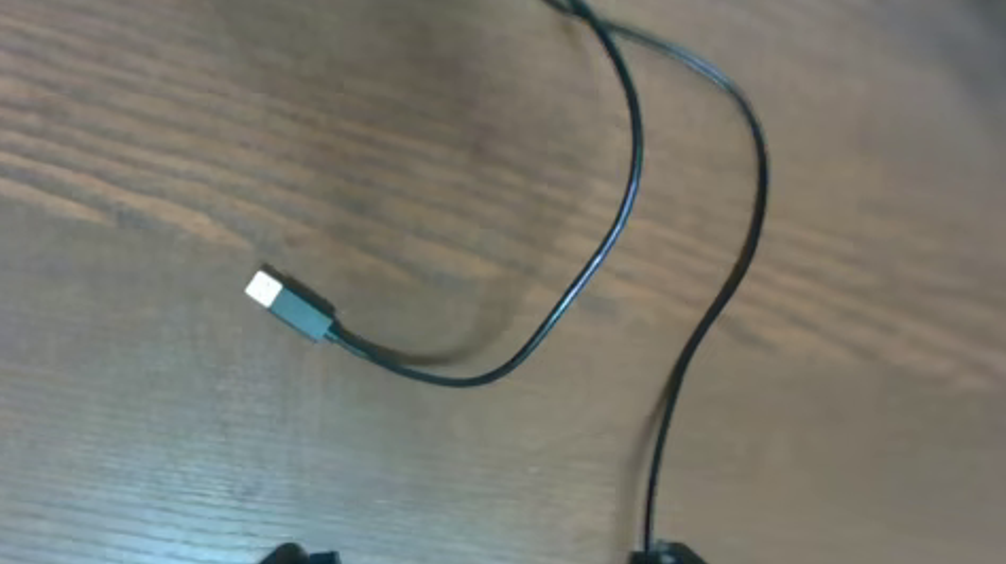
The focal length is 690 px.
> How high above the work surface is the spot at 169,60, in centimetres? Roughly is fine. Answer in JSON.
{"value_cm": 0}
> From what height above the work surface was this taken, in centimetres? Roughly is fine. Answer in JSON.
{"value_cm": 33}
